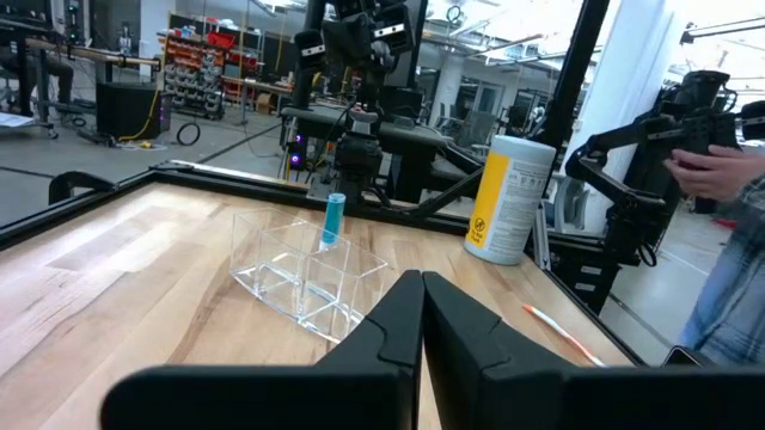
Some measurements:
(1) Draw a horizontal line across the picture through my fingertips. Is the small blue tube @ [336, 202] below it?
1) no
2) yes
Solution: 1) no
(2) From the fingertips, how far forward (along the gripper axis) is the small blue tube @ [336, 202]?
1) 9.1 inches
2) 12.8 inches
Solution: 2) 12.8 inches
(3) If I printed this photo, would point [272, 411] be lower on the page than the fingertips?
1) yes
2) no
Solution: 1) yes
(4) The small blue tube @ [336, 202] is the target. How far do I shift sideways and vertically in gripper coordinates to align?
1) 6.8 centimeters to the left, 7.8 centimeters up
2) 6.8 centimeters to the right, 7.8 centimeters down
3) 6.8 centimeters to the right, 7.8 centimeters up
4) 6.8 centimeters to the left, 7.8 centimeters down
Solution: 4) 6.8 centimeters to the left, 7.8 centimeters down
